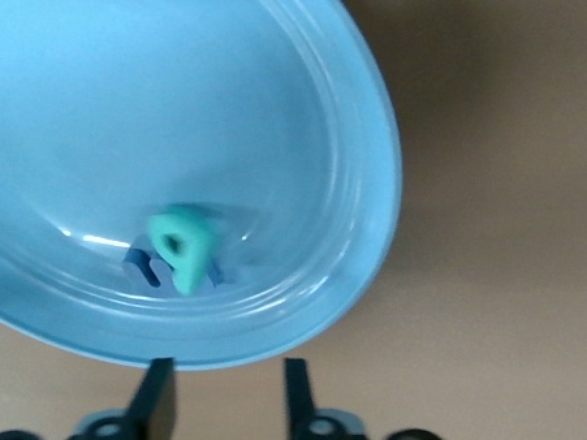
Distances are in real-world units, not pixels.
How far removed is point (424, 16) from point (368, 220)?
6.3 centimetres

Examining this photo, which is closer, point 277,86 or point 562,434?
point 277,86

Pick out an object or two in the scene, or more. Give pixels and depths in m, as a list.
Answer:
- blue plate (35, 73): 0.154 m

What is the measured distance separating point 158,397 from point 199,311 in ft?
0.25

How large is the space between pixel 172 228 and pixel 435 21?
0.372 feet

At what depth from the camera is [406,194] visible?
0.595 ft

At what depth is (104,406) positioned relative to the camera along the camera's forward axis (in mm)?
298

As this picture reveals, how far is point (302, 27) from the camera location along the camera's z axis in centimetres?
13.0

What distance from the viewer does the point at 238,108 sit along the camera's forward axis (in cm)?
15.6

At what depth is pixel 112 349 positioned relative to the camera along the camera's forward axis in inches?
8.59

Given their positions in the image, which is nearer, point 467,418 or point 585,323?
point 585,323

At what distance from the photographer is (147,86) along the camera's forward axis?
0.15 m

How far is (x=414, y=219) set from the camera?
188 mm

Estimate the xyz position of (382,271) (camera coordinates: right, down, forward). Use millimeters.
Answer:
(35, 20, 206)

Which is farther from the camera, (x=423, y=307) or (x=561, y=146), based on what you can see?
(x=423, y=307)

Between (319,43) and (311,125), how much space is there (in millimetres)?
29

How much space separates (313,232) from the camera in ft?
0.59

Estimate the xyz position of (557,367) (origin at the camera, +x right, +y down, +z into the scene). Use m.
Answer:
(0.117, 0.065, 0.234)
